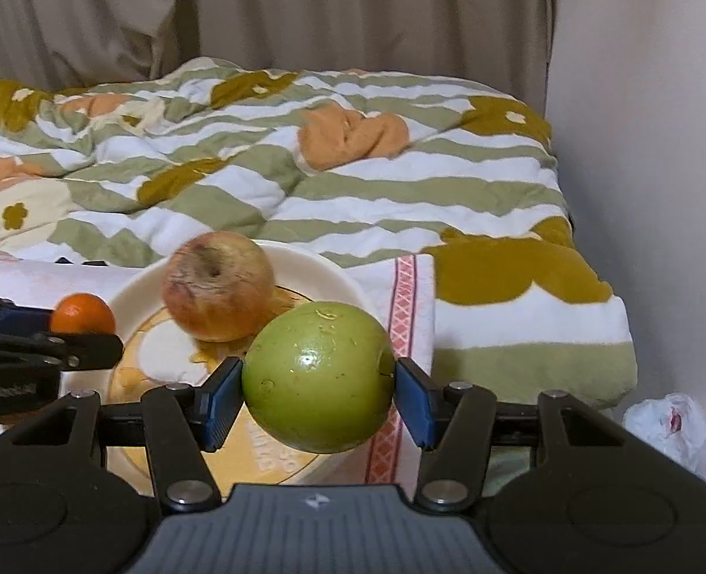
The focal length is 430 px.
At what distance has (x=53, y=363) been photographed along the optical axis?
0.13m

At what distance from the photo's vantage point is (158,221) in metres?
0.61

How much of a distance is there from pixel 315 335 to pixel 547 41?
4.034 ft

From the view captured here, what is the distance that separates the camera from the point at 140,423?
3.39 inches

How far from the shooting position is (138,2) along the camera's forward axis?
98.0 cm

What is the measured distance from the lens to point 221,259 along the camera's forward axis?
254mm

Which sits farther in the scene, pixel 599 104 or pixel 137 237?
pixel 599 104

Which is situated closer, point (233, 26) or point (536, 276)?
point (536, 276)

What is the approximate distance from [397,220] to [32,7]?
1.51 m

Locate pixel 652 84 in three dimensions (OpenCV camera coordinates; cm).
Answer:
(52.0, -32.9, 54.9)

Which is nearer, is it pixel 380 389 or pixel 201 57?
pixel 380 389

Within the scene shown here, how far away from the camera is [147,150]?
825 millimetres

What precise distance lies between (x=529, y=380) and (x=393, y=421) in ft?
0.71

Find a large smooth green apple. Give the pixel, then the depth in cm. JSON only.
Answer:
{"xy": [319, 377], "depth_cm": 11.7}

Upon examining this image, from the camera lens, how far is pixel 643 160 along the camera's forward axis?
0.62 meters

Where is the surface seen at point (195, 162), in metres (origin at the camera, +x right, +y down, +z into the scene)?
(-0.307, -0.244, 0.790)

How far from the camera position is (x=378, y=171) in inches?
30.30

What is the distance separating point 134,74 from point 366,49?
78.4 cm
